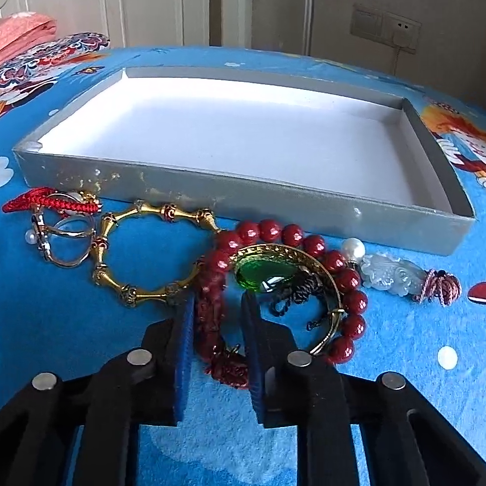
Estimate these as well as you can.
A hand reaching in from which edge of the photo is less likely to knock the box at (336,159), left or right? left
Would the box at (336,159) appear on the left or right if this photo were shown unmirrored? right
